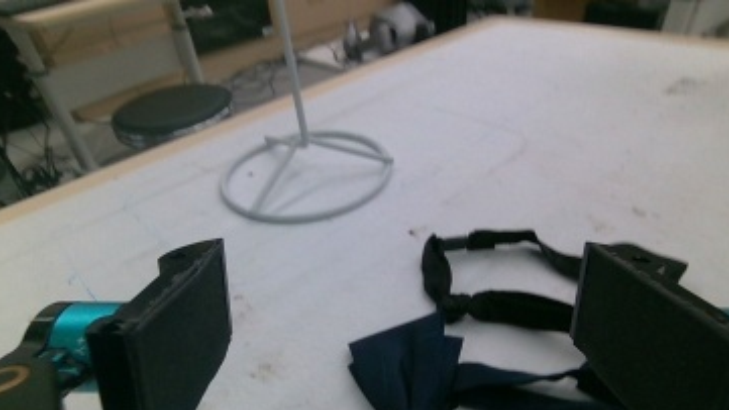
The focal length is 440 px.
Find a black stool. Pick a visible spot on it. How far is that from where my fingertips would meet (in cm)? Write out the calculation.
Where the fingertips would meet: at (395, 271), depth ≈ 11.4 cm
Black stool: at (176, 110), depth ≈ 110.8 cm
Ahead = object depth - fingertip depth = 110.8 - 11.4 = 99.4 cm
Right of the fingertips ≈ -46.9 cm
Down from the fingertips ≈ -34.3 cm
Total distance = √(ahead² + right² + down²) = √(99.4² + (-46.9)² + (-34.3)²) = 115.1 cm
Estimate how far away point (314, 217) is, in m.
0.302
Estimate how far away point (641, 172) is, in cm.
31.5
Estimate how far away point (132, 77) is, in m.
1.732
